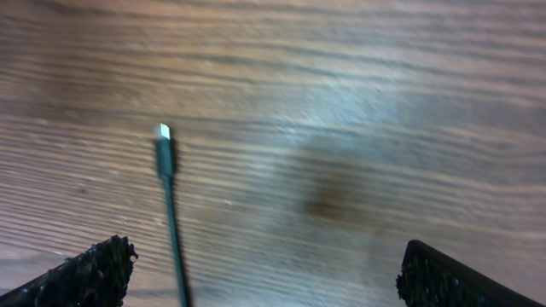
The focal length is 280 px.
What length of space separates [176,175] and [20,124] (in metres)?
0.112

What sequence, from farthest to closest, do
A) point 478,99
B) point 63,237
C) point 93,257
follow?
point 63,237 → point 478,99 → point 93,257

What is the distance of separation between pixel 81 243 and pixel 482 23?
24.6 centimetres

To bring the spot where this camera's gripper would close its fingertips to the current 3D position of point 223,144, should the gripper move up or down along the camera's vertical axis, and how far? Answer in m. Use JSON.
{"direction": "up", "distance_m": 0.039}

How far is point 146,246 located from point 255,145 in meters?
0.085

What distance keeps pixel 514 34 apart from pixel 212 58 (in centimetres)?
14.8

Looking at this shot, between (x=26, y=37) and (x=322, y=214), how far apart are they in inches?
8.38

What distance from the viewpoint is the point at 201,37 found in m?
0.155

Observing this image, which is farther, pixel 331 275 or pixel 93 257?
pixel 331 275

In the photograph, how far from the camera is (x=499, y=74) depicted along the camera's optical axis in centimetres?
12.9

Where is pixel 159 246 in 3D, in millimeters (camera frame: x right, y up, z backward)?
(-62, -53, -154)

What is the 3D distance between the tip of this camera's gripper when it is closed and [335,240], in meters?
0.056

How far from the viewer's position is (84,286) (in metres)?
0.071

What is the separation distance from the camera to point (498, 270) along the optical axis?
0.414ft

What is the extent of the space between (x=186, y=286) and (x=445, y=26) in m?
0.190

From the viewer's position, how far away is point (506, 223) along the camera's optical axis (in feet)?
0.414

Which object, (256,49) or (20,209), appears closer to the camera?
(256,49)

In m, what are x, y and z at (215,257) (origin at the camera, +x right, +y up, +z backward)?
(-0.030, -0.057, -0.149)

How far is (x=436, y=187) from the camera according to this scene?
132 mm

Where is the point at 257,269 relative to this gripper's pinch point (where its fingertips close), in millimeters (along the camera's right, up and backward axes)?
(-7, -26, -50)

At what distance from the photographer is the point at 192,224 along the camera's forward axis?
0.152 metres

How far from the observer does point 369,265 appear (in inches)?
5.34

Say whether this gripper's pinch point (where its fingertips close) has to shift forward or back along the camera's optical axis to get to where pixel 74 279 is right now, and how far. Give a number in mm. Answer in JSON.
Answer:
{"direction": "back", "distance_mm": 27}

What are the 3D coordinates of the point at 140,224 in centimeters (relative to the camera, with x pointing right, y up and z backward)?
(-7.4, -4.1, -15.7)

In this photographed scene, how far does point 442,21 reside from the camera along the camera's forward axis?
0.134 meters

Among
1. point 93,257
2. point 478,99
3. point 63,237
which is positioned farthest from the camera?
point 63,237

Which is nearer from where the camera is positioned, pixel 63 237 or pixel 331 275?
pixel 331 275
